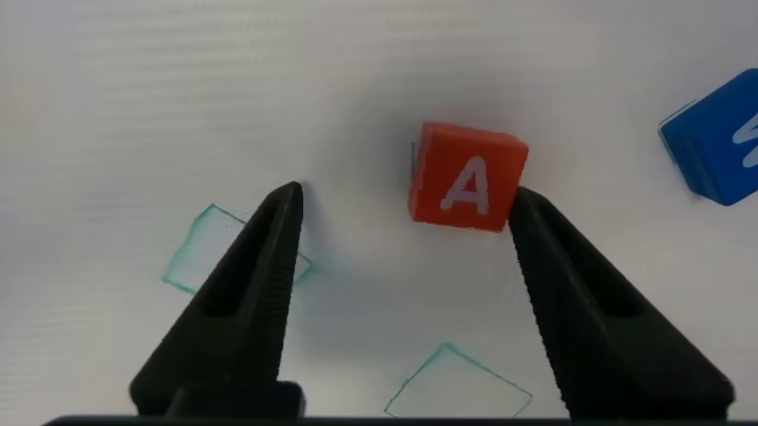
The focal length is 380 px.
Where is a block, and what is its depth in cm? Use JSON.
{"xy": [469, 160], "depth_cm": 11.2}
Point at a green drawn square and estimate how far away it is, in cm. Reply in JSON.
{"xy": [454, 388], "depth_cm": 17.1}
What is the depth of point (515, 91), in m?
0.12
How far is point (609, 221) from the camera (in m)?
0.14
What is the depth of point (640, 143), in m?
0.13
